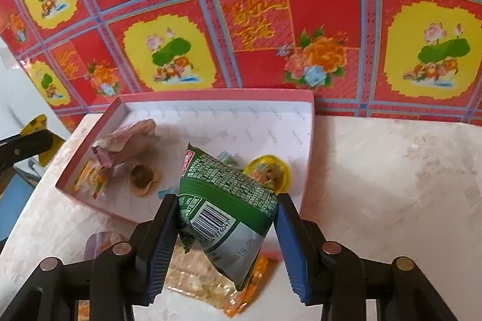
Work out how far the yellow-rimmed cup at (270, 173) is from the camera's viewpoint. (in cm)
19.5 cm
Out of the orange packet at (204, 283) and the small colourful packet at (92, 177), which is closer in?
the orange packet
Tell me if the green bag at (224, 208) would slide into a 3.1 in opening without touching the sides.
yes
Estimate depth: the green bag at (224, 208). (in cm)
10.5 cm
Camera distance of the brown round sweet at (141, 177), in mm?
260 mm
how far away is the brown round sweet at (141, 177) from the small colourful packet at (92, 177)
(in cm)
6.7 cm
